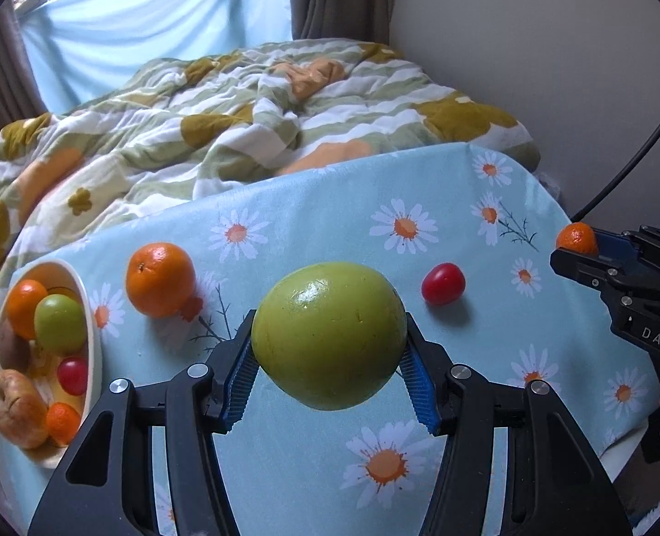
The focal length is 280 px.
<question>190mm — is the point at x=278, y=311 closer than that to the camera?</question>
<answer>Yes.</answer>
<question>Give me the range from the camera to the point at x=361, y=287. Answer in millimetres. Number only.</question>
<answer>87</answer>
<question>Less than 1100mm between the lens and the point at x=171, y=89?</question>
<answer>Yes.</answer>
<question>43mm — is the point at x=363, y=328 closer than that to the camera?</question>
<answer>No.</answer>
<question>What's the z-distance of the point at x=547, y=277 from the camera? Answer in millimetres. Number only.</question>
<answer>220</answer>
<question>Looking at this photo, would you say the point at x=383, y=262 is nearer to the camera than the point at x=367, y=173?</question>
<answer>Yes.</answer>
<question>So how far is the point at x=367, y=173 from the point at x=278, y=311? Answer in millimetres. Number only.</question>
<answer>224</answer>
